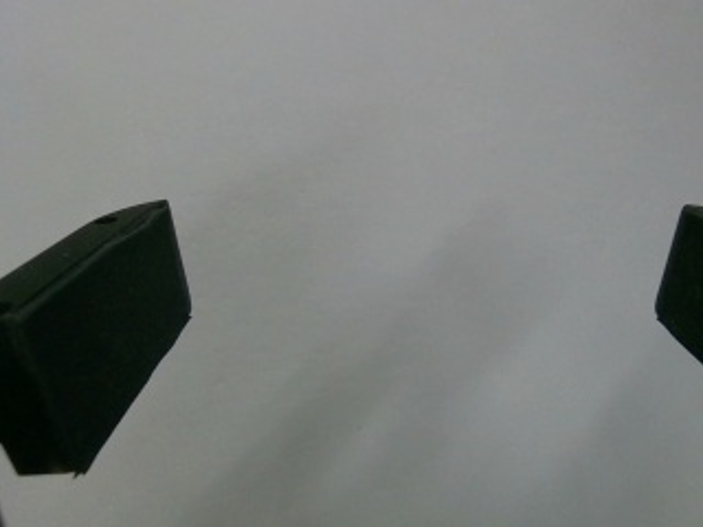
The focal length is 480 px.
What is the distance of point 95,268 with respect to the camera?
0.069m

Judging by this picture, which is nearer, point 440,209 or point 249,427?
point 249,427

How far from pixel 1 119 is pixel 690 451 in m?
0.294

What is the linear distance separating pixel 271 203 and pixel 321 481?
104 mm

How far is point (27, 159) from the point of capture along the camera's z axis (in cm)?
20.7

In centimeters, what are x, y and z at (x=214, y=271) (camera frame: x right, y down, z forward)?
(-5.0, 0.3, 18.1)

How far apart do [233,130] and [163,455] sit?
129 mm

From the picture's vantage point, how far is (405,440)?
0.499ft

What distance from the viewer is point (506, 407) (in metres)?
0.154

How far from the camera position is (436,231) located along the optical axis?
7.17 inches

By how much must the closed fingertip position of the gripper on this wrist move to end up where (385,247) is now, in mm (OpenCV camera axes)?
(-2, -2, 74)

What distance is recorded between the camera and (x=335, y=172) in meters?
0.196

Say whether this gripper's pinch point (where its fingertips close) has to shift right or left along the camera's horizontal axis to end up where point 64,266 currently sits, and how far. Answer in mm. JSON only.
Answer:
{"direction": "left", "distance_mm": 53}

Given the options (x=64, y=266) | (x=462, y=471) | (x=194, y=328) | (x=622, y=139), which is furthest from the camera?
(x=622, y=139)

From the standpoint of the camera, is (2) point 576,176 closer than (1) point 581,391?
No

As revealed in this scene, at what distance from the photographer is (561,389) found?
6.09 inches

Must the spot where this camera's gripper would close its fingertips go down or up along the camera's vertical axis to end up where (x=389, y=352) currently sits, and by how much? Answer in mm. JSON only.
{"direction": "down", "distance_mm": 35}

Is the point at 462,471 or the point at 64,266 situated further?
the point at 462,471

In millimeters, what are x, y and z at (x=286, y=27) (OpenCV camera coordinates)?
(-30, -113, 232)

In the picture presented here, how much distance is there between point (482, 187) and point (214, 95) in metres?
0.124

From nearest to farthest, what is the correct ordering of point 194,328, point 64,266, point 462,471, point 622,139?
point 64,266
point 462,471
point 194,328
point 622,139

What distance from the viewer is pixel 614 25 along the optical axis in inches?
8.76

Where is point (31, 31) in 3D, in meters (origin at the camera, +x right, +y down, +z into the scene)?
(-0.149, -0.109, 0.238)

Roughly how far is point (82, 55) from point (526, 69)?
8.04 inches

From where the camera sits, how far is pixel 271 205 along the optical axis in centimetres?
19.1

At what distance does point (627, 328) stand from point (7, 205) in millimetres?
239

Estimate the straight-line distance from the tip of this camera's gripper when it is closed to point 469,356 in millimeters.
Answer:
71
